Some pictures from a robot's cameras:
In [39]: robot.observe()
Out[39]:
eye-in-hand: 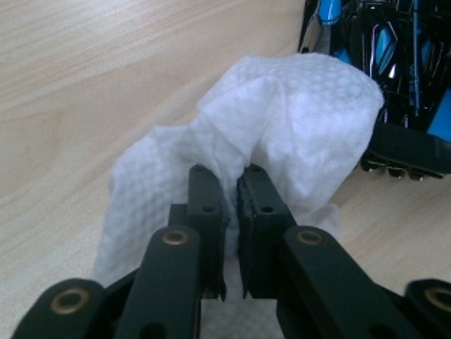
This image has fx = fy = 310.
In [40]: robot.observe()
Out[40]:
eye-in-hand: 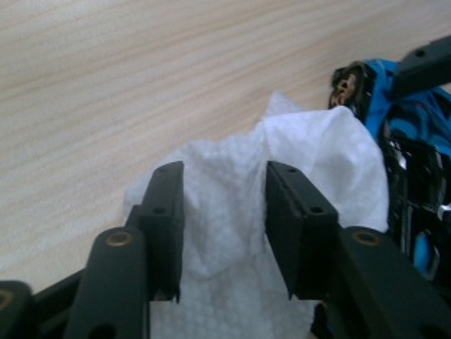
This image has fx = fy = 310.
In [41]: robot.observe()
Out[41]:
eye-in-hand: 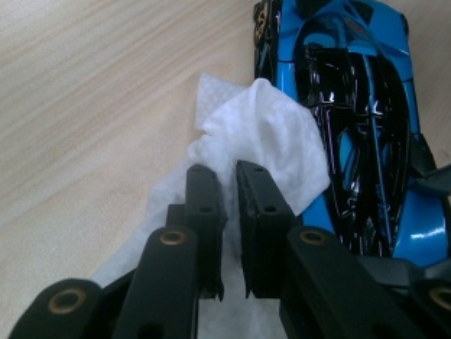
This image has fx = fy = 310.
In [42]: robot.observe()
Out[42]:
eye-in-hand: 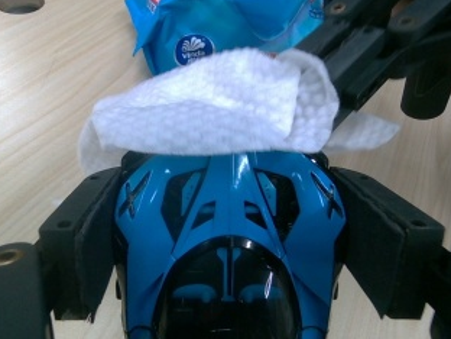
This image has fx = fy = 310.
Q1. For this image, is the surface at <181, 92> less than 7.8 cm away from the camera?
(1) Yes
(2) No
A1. 2

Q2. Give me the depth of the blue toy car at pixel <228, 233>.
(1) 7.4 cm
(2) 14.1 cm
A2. 1

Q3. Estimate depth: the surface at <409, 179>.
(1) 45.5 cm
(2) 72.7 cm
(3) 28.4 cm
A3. 3

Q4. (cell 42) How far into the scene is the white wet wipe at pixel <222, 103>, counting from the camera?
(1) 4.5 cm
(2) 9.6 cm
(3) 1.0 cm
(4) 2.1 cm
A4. 2

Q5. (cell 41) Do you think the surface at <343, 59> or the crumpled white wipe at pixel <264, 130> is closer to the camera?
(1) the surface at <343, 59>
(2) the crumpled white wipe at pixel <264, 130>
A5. 2

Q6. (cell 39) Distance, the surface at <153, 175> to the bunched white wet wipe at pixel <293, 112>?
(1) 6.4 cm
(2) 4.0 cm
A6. 2

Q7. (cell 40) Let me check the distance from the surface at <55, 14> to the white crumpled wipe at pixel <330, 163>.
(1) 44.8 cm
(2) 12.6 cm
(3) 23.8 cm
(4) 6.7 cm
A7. 2

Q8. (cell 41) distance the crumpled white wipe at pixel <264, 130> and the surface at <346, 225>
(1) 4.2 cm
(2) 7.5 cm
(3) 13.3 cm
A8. 1

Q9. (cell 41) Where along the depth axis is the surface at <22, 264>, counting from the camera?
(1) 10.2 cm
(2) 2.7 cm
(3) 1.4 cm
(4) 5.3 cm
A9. 1

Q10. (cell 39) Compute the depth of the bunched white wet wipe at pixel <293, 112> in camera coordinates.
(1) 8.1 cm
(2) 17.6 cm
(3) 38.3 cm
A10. 1

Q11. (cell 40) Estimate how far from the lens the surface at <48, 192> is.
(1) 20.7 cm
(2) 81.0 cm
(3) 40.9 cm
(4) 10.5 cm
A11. 4

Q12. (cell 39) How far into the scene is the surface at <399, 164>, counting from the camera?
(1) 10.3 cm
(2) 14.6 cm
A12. 1

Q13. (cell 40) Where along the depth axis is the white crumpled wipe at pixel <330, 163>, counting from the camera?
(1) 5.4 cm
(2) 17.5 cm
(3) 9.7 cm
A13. 3

